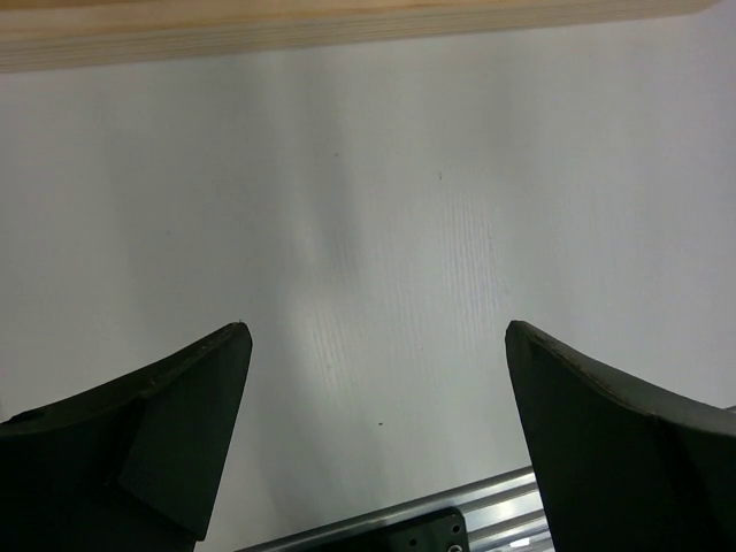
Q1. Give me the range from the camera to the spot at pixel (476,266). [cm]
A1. Close to 38.4 cm.

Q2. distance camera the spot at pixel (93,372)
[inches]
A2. 13.0 in from the camera.

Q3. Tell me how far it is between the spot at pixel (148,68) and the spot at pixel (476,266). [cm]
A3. That's roughly 29.3 cm.

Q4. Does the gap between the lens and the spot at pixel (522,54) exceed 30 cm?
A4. yes

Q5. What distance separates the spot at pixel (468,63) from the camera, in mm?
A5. I'd say 364 mm.

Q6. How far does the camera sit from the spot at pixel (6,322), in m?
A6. Around 0.316 m.

